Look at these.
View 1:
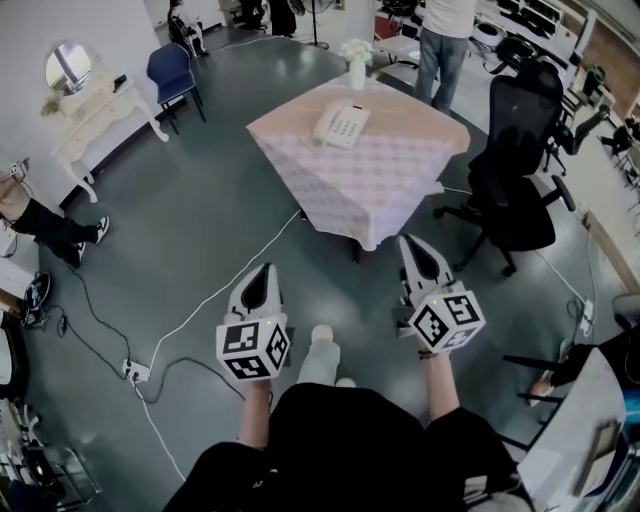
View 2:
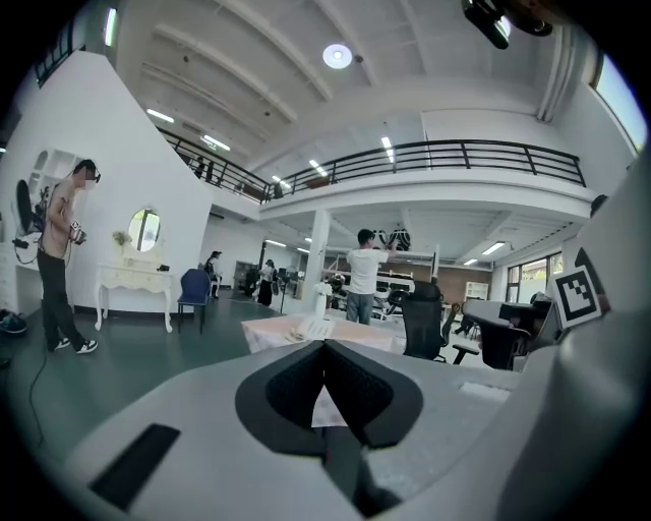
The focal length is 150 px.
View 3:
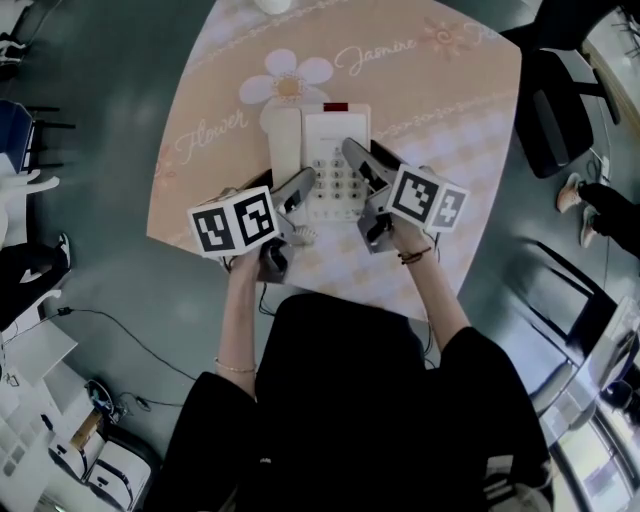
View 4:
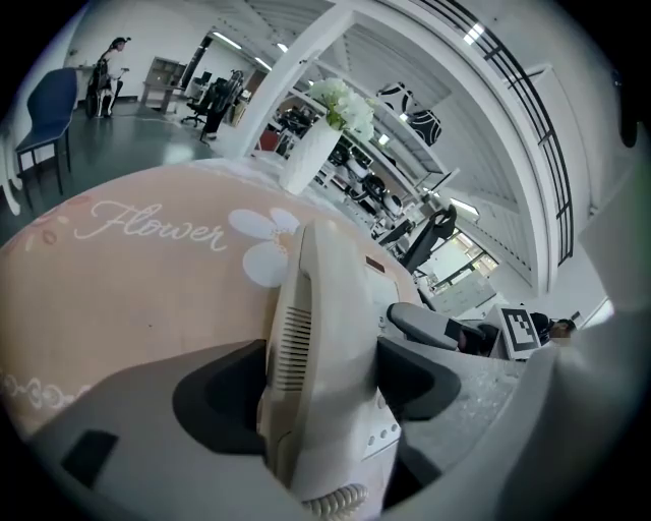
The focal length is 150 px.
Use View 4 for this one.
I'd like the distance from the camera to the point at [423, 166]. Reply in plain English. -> Roughly 5.4 ft.
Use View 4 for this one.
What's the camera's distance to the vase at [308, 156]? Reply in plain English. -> Around 1.0 ft.
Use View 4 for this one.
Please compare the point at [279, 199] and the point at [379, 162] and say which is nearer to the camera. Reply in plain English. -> Looks like the point at [279, 199].
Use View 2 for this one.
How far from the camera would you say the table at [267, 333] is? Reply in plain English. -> Estimated at 2.3 ft.
